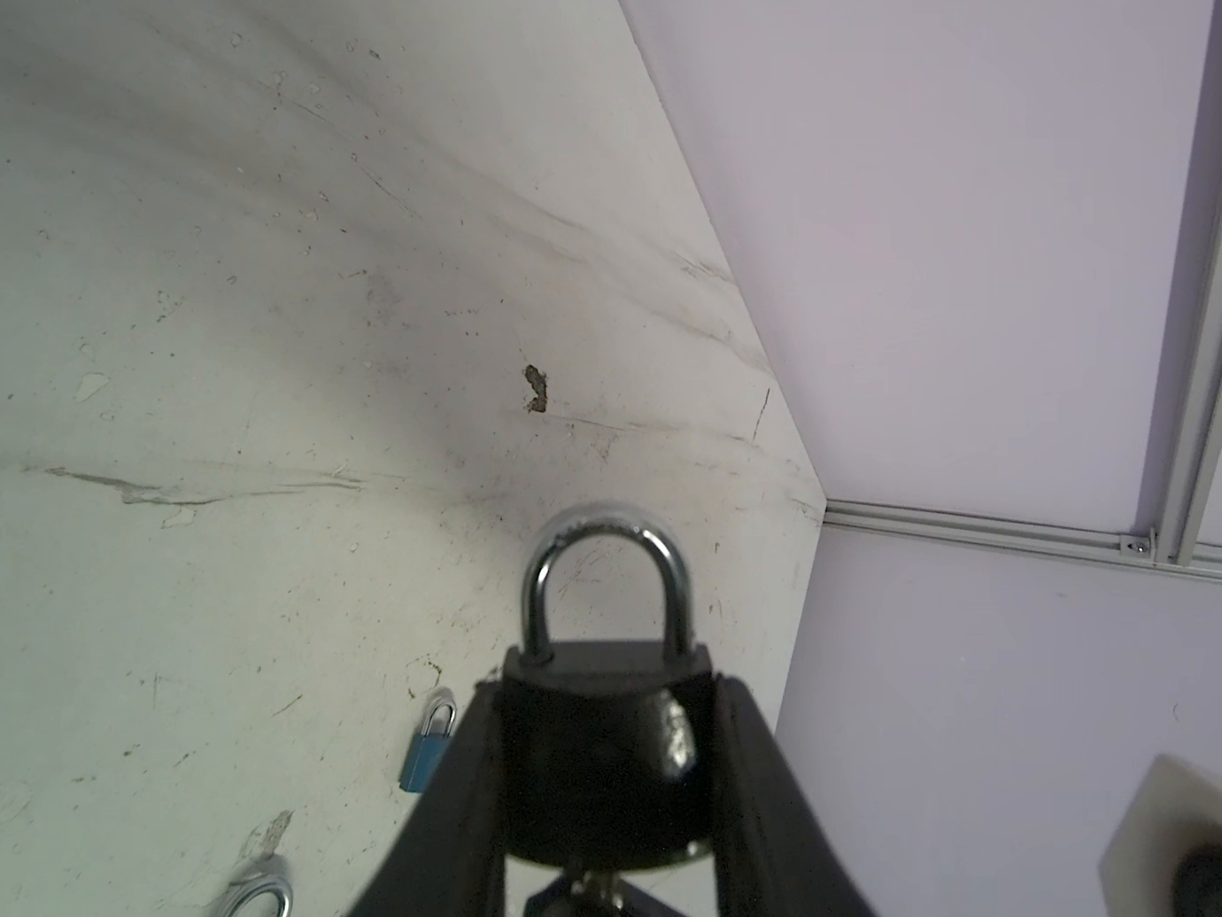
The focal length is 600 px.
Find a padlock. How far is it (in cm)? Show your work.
Location: (607, 706)
Opposite edges: (503, 684), (714, 690)
Apparent span = √((714 − 503)² + (690 − 684)²) = 211 px
Real span ≈ 3.1 cm
Depth = focal length × real span / apparent span = 600 × 3.1 / 211 = 8.8 cm
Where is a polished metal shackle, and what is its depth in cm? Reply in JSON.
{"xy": [602, 517], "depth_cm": 8.8}
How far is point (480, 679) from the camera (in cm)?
35.7
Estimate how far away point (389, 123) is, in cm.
30.8
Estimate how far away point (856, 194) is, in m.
0.53
